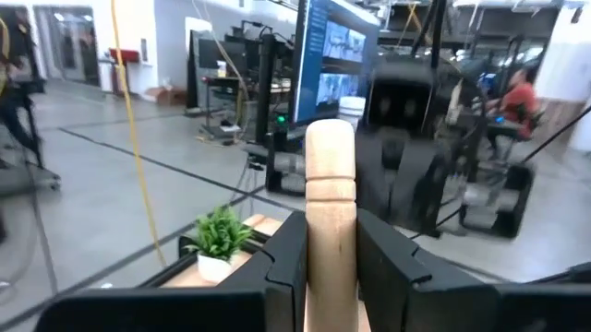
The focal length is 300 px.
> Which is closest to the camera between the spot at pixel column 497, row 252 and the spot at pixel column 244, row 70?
Closer: the spot at pixel column 497, row 252
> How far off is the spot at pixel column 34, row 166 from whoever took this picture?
The spot at pixel column 34, row 166 sits about 2.90 m away.
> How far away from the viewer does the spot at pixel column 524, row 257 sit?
Roughly 2.53 m.
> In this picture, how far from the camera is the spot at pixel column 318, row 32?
Maybe 0.91 m.
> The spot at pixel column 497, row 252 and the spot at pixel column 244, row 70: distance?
I'd say 4.07 m.
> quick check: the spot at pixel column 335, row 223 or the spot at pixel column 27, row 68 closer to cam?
The spot at pixel column 335, row 223 is closer.
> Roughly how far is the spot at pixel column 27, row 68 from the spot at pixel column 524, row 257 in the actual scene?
Approximately 4.35 m.
